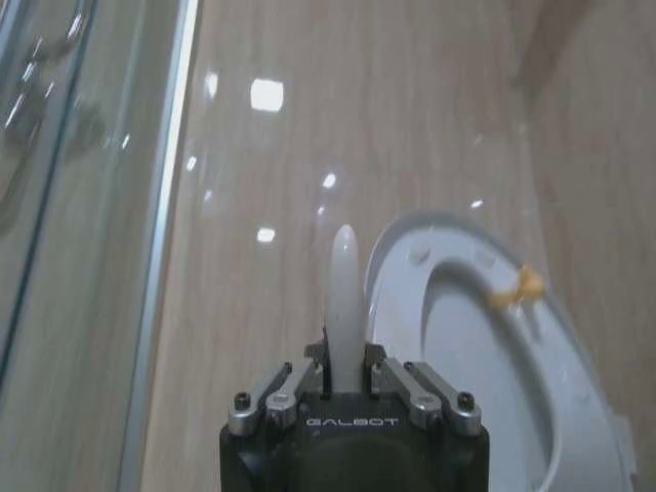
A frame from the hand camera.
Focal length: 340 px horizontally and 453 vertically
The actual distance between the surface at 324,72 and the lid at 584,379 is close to 33.9 inches.
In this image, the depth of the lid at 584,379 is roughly 20.8 inches.
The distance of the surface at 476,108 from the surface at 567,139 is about 10.7 inches.
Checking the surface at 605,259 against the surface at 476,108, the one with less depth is the surface at 605,259.
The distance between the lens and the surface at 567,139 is 38.8 inches.
